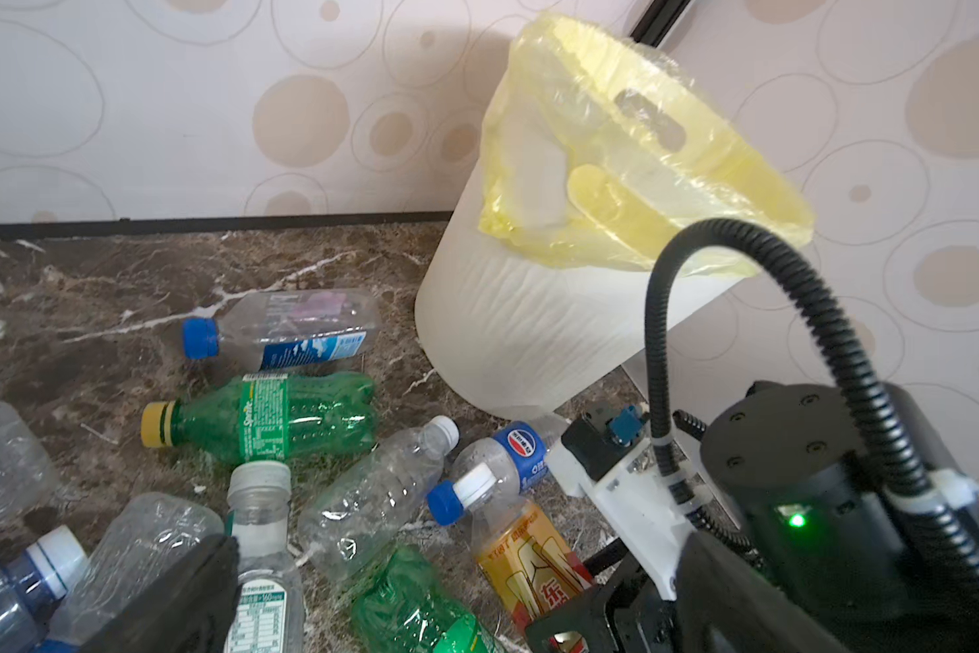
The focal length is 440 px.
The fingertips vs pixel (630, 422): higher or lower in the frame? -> lower
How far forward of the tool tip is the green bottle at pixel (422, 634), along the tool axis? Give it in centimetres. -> 10.9 centimetres
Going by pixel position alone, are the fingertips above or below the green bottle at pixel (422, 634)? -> above
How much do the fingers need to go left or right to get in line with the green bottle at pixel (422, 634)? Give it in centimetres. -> 1.9 centimetres to the left
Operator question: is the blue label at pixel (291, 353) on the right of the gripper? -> no
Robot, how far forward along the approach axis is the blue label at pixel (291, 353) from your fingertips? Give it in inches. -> 10.3 inches
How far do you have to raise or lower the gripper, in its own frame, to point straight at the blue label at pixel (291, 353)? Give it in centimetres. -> 11.4 centimetres down
